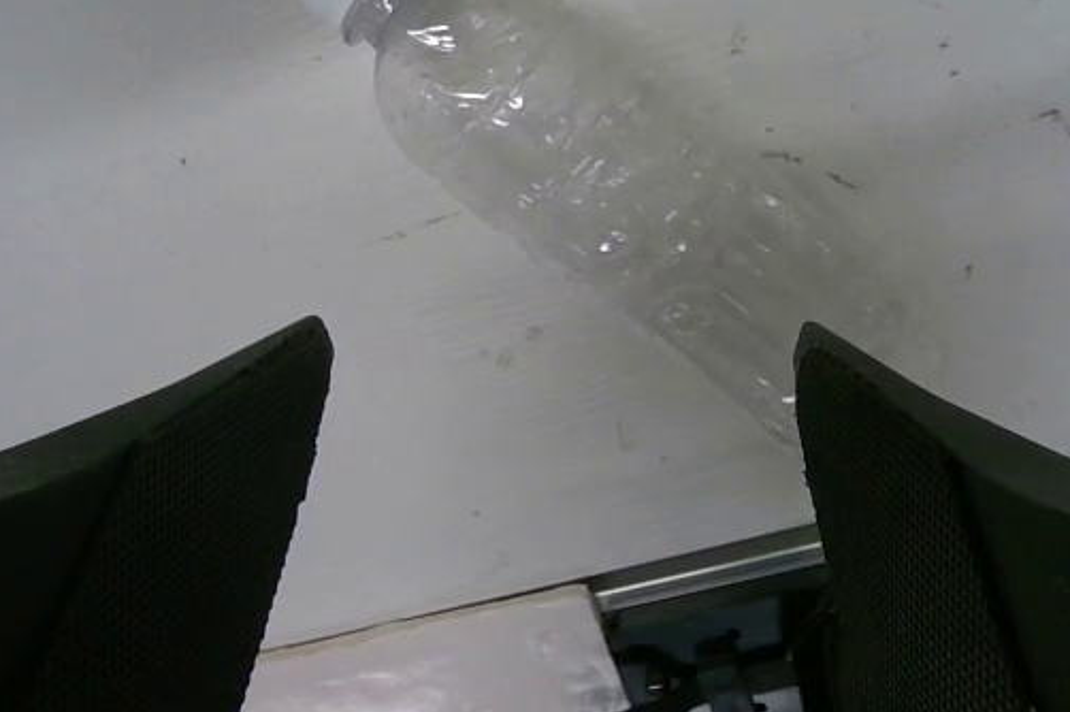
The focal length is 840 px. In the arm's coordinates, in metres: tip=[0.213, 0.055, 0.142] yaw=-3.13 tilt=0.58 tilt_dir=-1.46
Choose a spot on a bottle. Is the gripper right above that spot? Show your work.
Bottle: at (559, 143)
Going straight down, the gripper lands at: (602, 175)
Gap right in the picture ≈ -0.014 m
Gap up in the picture ≈ 0.010 m
Picture right, in the arm's axes = (cos(yaw), sin(yaw)) = (cos(-3.13), sin(-3.13)) = (-1.000, -0.012)
Picture up, in the arm's axes = (-sin(yaw), cos(yaw)) = (0.012, -1.000)
Move = gap right · picture right + gap up · picture up = -0.014 · (-1.000, -0.012) + 0.010 · (0.012, -1.000) = (0.014, -0.010) m
Target = tip + move = (0.213, 0.055) + (0.014, -0.010) = (0.227, 0.045) m
Length of the move = √(0.014² + (-0.010)²) = 0.017 m
Lined up (within 0.02 m)? 0.017 < 0.02, so yes
